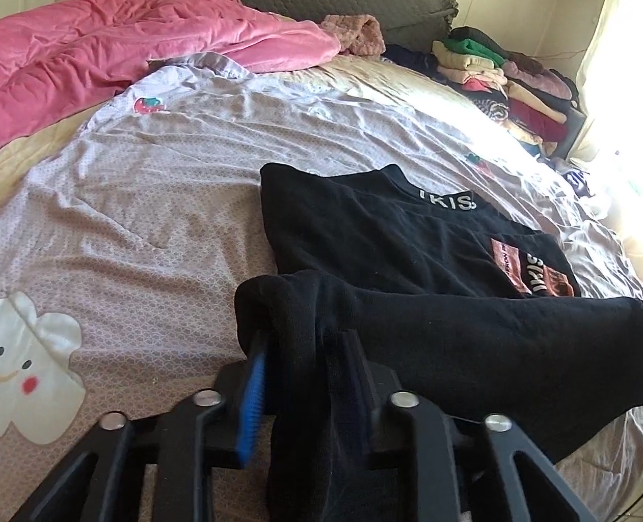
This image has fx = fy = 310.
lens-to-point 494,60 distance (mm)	1403
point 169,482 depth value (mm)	45
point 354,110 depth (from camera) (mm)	476
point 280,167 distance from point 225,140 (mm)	124
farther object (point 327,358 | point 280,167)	point 280,167
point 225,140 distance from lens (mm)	342
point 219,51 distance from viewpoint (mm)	612
